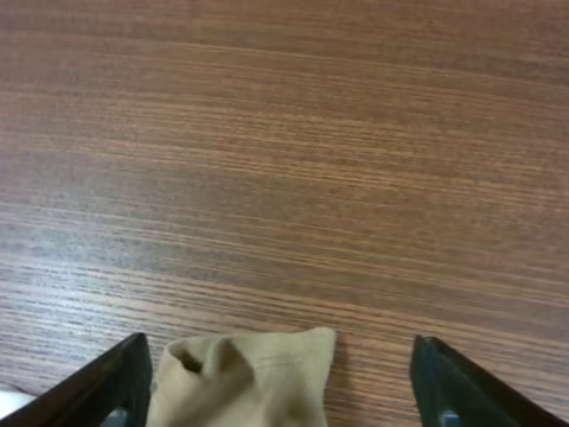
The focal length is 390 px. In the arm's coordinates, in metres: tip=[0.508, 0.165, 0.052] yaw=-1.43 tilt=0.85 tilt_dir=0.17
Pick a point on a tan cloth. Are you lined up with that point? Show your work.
Tan cloth: pixel (237, 380)
Spot straight below the gripper: (293, 365)
Gap right in the image ≈ -0.022 m
Gap up in the image ≈ -0.005 m
Image right, in the arm's axes = (cos(yaw), sin(yaw)) = (cos(-1.43), sin(-1.43)) = (0.140, -0.990)
Image up, in the arm's axes = (-sin(yaw), cos(yaw)) = (0.990, 0.140)
Move = gap right * image right + gap up * image up = -0.022 * (0.140, -0.990) + (-0.005) * (0.990, 0.140) = (-0.008, 0.021) m
New position = tip + move = (0.508, 0.165) + (-0.008, 0.021) = (0.500, 0.186) m
Distance to move = sqrt((-0.008)^2 + 0.021^2) = 0.022 m
Lined up (within 0.02 m)? 0.022 >= 0.02, so no
